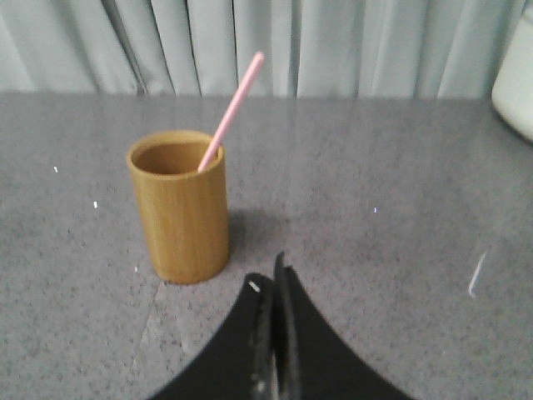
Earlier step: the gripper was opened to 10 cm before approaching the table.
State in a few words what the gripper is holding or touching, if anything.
Nothing, it's empty
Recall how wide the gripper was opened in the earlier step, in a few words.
10 cm
Say the depth of the bamboo cylinder seen at column 179, row 206. Use centimetres.
33.8
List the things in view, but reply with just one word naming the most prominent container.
Cup
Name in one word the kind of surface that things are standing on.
Countertop
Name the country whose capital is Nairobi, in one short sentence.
Nairobi is the capital of Kenya.
If I want the fingers aimed exactly at the pale pink chopstick seen at column 231, row 110, how do I shift them without going forward? Use centimetres.
3.2 to the left; 1.3 up
